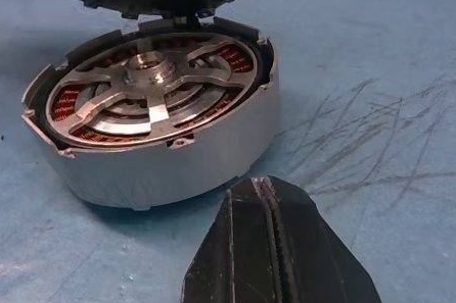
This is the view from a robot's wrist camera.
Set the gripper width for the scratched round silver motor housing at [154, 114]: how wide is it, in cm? About 7.7 cm, judging by the image.
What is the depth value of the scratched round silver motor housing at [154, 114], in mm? About 129 mm from the camera.
